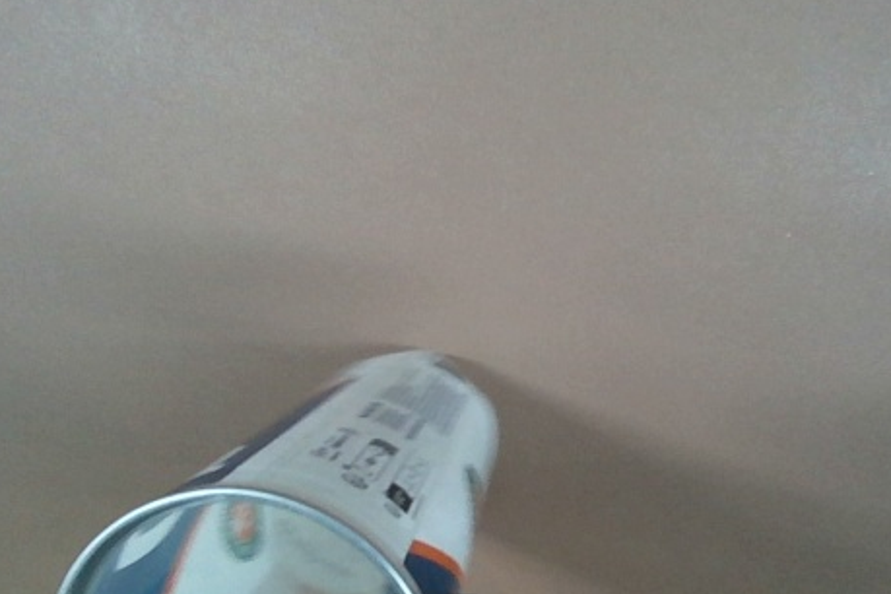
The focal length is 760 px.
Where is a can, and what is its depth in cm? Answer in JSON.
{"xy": [301, 565], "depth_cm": 22.5}
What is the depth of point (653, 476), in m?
0.337
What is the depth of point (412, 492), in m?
0.190
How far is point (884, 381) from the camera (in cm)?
31.5
